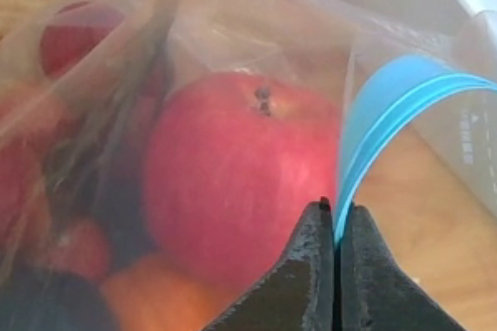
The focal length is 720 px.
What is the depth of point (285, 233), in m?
0.225
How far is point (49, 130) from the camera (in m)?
0.261
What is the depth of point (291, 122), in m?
0.232
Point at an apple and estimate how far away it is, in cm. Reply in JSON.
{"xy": [241, 147], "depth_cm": 22.6}
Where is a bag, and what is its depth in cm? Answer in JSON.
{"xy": [178, 108], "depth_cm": 23.4}
